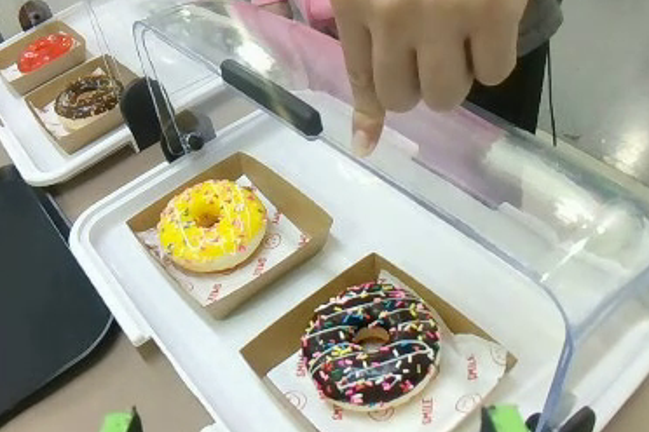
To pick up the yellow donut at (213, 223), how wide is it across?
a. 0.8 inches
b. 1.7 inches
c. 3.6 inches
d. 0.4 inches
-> c.
